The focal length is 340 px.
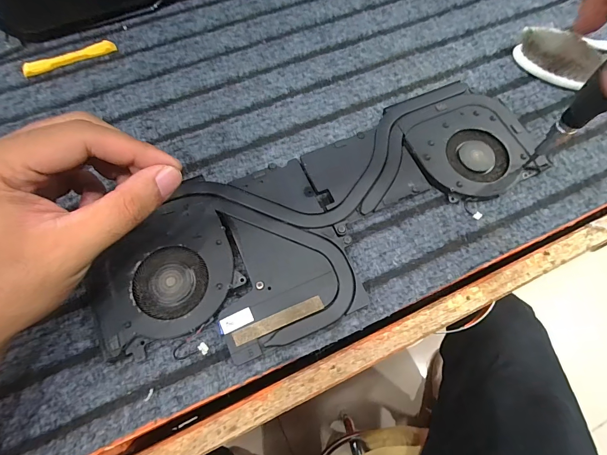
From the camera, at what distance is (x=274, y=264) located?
232mm

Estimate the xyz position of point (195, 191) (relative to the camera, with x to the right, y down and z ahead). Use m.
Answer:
(-0.081, -0.026, 0.252)

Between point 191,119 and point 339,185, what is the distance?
0.460 feet

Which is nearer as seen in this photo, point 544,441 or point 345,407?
point 544,441

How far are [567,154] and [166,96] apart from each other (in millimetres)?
344

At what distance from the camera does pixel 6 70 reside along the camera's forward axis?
12.00 inches

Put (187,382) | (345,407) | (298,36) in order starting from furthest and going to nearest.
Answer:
(345,407) → (298,36) → (187,382)

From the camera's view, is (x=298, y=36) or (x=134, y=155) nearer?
(x=134, y=155)

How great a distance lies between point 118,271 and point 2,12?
0.256 meters

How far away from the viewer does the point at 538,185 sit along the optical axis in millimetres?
269

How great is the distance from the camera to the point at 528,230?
0.834 feet

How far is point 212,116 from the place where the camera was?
0.290 m

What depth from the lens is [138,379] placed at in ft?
0.696

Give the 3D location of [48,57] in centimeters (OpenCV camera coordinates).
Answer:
(-22.9, -15.2, 30.5)

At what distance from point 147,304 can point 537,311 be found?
3.607ft

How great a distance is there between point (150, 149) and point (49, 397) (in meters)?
0.166

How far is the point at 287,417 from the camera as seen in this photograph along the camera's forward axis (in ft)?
2.860

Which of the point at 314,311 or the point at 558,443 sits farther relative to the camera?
the point at 558,443

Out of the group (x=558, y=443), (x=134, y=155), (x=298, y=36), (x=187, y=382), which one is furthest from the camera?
(x=558, y=443)

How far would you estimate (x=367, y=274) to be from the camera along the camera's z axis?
0.240 meters

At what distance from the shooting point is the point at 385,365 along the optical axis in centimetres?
92.8

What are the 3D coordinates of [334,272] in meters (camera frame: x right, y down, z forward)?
(0.021, 0.031, 0.231)

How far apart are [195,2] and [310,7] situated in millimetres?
116
